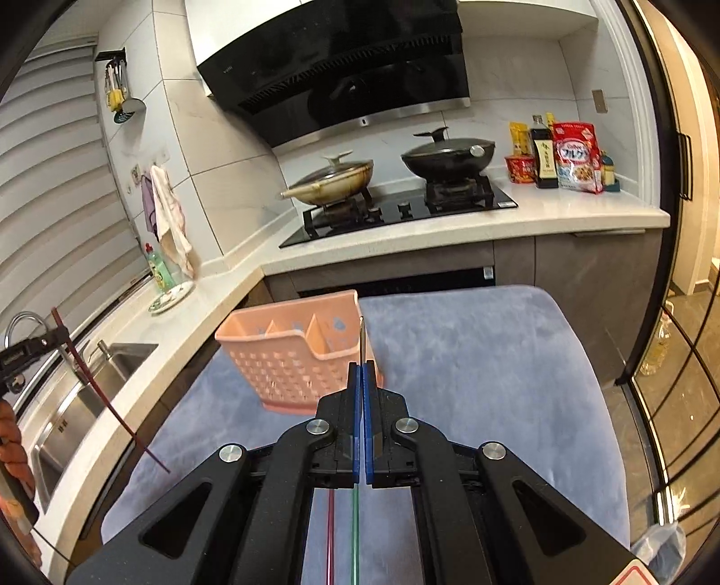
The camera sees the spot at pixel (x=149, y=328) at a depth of 675 mm.
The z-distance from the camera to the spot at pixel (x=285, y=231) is 1108 mm.
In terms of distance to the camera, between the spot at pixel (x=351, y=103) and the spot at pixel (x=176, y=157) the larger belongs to the spot at pixel (x=351, y=103).
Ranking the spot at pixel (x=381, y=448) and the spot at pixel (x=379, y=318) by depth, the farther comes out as the spot at pixel (x=379, y=318).
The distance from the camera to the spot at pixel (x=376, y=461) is 68 mm.
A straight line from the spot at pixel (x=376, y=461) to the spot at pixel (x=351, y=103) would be 1168 mm long.
